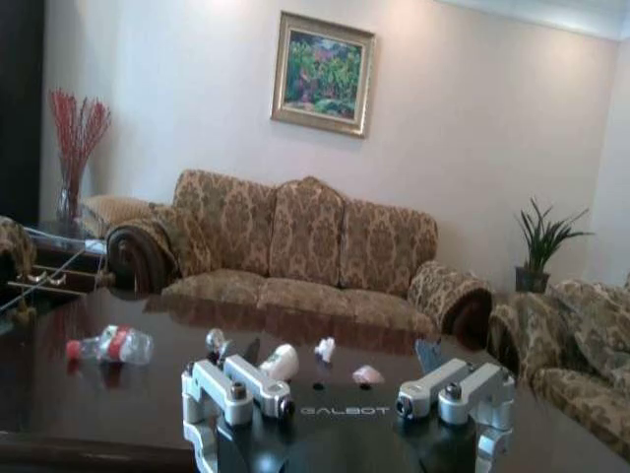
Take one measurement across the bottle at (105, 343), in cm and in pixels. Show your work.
True span: about 21.2 cm
Edge pixels: (71, 340), (152, 347)
Span in pixels = sqrt((152 - 71)^2 + (347 - 340)^2) = 81 px
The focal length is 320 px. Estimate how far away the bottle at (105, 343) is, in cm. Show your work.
Depth = focal length * true span / span in pixels = 320 * 21.2 / 81 = 83.8 cm
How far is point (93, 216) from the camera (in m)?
2.222
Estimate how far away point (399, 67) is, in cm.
284.7
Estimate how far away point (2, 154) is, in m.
2.300
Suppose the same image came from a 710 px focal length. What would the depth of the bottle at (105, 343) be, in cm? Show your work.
Depth = focal length * true span / span in pixels = 710 * 21.2 / 81 = 185.8 cm
